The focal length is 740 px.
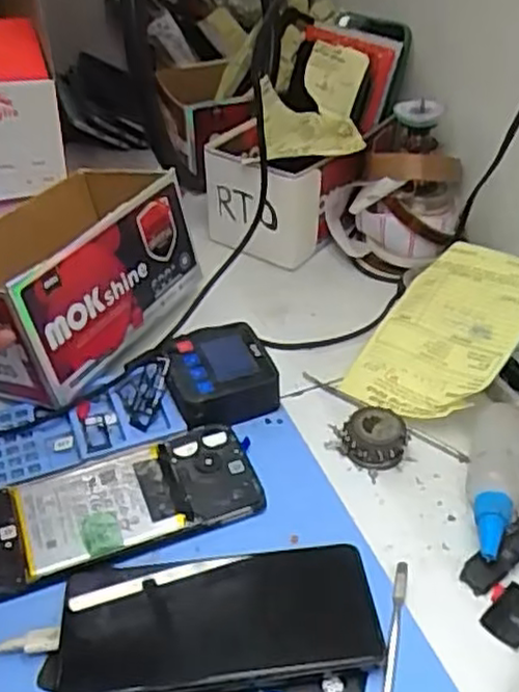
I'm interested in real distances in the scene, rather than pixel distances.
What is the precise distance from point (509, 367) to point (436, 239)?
6.41 inches

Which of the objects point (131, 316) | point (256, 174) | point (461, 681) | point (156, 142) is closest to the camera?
point (461, 681)

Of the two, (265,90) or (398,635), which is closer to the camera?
(398,635)

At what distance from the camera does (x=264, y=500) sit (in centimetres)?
44.9

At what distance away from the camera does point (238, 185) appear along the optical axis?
0.64 meters

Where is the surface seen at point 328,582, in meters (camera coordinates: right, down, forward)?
(0.038, 0.131, 0.408)

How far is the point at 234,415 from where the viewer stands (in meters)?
0.50

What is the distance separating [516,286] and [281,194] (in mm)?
208

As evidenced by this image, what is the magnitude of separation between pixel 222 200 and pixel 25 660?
40.7 centimetres

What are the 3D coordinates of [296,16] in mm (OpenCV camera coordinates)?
(39, -343, 770)

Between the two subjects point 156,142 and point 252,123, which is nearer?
point 252,123

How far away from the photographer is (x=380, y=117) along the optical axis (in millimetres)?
664

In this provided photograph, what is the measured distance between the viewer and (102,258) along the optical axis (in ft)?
1.68

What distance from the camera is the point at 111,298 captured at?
52.1 centimetres

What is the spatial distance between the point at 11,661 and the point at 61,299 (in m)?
0.22

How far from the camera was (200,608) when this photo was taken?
0.40 metres

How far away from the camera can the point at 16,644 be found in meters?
0.38

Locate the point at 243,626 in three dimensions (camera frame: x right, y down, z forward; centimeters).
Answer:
(-0.8, 14.9, 39.2)

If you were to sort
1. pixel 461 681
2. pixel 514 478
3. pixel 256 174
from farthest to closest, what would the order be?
pixel 256 174, pixel 514 478, pixel 461 681

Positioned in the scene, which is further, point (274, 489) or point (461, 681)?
point (274, 489)

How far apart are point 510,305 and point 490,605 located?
0.688 ft

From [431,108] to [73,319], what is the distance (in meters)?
0.33

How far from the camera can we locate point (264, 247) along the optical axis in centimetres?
64.9
